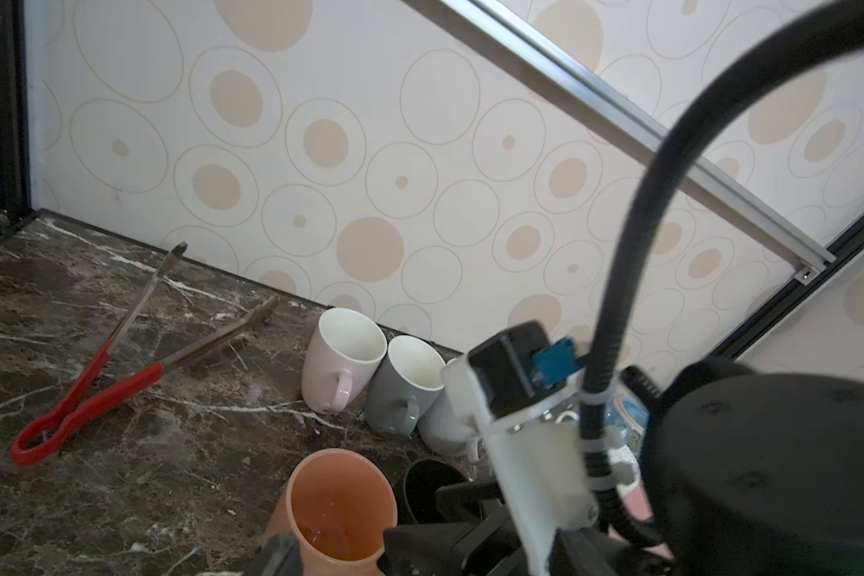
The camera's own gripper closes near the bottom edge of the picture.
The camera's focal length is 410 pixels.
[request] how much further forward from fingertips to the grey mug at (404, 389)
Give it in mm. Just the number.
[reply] 305
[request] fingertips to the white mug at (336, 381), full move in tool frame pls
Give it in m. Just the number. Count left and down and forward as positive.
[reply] (+0.091, +0.155, +0.299)
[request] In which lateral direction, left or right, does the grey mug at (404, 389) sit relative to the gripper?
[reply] left
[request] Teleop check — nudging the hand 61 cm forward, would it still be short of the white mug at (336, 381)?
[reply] No
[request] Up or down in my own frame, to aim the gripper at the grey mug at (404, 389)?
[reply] down
